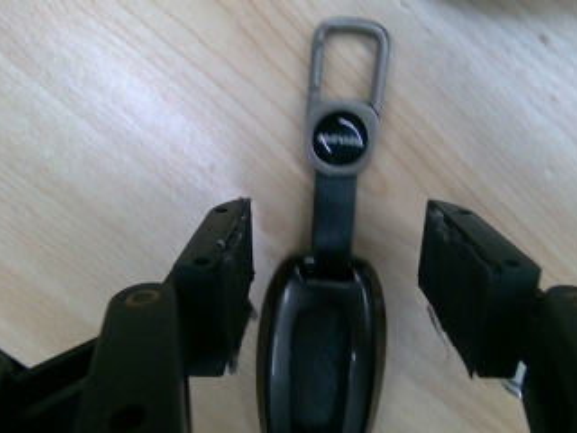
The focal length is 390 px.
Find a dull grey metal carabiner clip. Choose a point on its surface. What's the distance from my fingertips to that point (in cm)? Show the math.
Where the fingertips would meet: pixel (336, 239), depth ≈ 11.2 cm
Dull grey metal carabiner clip: pixel (341, 119), depth ≈ 11.0 cm
Forward = object depth - fingertip depth = 11.0 - 11.2 = -0.2 cm
Right of the fingertips ≈ 0.1 cm
Down from the fingertips ≈ -3.4 cm
Total distance = sqrt(forward^2 + right^2 + down^2) = sqrt((-0.2)^2 + 0.1^2 + (-3.4)^2) = 3.4 cm
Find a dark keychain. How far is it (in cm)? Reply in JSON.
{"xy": [323, 316], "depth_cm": 11.5}
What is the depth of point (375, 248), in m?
0.128
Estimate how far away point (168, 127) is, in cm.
12.1
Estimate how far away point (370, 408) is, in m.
0.116
